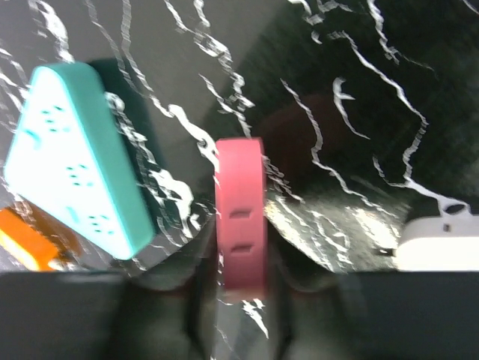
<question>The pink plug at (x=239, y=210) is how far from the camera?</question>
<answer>106 millimetres</answer>
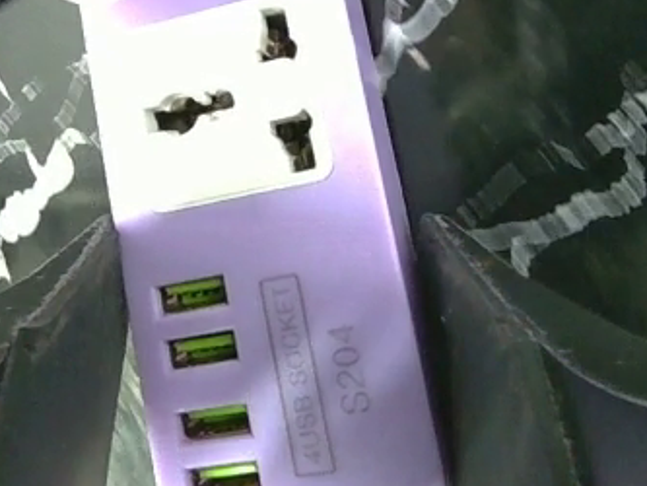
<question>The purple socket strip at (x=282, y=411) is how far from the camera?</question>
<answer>124 millimetres</answer>
